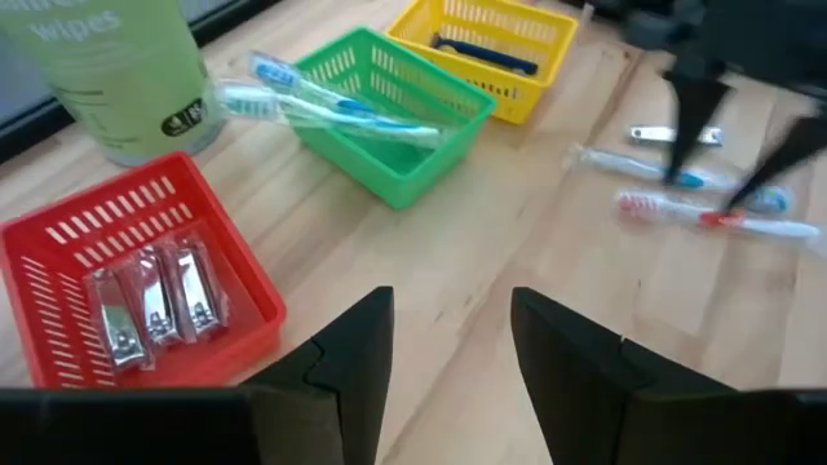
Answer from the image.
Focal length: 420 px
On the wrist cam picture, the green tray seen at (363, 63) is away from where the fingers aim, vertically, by 0.073 m up.
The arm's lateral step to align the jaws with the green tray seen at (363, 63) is 0.060 m to the left.
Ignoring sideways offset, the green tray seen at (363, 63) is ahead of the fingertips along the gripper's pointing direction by 0.318 m.
